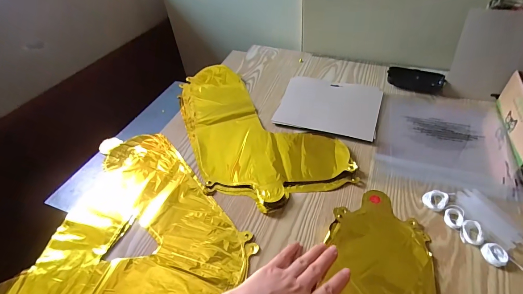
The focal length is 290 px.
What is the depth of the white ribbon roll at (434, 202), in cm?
42.2
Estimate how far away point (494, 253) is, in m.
0.356
